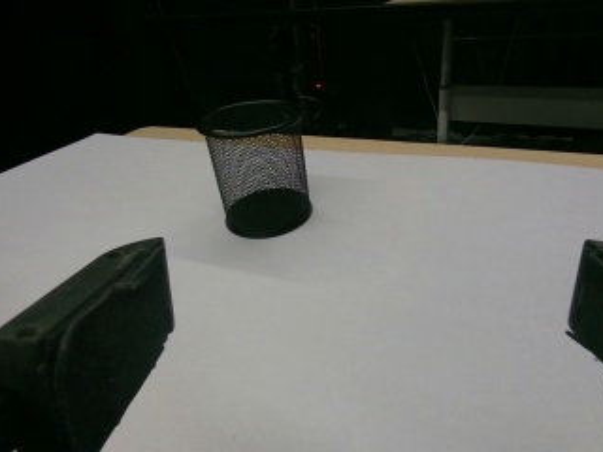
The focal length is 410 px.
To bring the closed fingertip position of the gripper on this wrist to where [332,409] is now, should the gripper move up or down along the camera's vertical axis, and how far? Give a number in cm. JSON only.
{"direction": "down", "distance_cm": 9.1}

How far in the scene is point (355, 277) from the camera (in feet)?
0.996

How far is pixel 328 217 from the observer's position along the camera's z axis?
38.1 centimetres

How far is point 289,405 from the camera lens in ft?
0.728

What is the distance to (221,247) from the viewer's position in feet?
1.190

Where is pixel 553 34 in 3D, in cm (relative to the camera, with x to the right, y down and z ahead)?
(93.8, -71.4, 144.8)

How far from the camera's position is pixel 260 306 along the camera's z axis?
0.292m

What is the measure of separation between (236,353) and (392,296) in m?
0.110

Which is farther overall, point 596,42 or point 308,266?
point 596,42

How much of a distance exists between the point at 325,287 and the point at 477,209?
0.163 m

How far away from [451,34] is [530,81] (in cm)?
39.4

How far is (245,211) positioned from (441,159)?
0.768 feet

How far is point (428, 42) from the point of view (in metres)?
1.776

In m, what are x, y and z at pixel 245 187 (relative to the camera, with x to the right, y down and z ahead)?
(-0.045, -0.032, 0.341)

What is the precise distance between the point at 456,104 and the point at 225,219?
1.538 meters

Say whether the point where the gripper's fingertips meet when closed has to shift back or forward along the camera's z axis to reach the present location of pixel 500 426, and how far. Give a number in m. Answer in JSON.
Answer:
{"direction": "forward", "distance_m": 0.082}

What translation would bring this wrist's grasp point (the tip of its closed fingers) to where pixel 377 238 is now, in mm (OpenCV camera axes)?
(47, 4, 230)

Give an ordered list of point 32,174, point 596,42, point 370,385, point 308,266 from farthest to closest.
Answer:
point 596,42
point 32,174
point 308,266
point 370,385

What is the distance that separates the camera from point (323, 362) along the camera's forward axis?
24.2cm

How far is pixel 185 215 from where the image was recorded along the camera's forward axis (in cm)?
42.0

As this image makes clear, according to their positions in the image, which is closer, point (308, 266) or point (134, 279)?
point (134, 279)

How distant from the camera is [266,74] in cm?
187.4

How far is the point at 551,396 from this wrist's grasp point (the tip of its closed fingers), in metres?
0.165

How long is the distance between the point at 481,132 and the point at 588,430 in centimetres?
191.3

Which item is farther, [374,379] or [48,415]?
[374,379]

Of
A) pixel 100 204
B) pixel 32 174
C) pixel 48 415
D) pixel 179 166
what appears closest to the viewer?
pixel 48 415

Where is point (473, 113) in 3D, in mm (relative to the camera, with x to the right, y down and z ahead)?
(717, -466, 1648)
